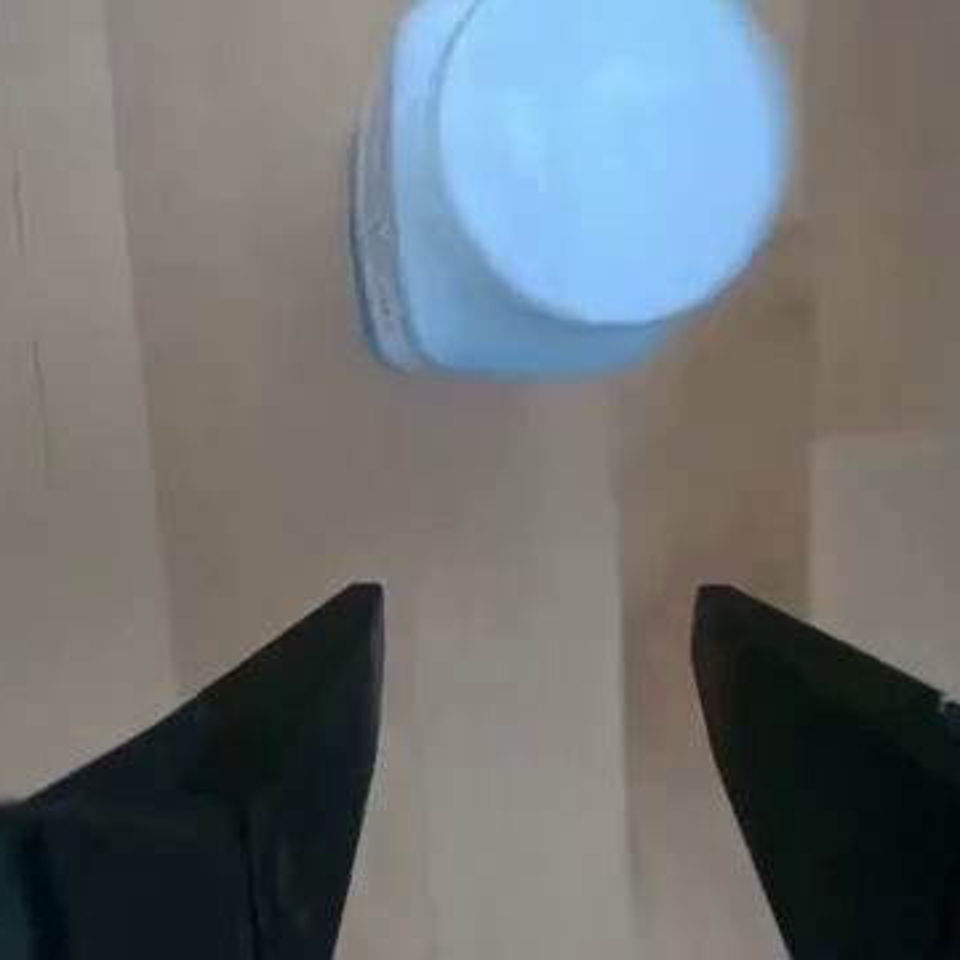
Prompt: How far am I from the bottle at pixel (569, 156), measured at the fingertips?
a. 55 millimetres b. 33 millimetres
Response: a

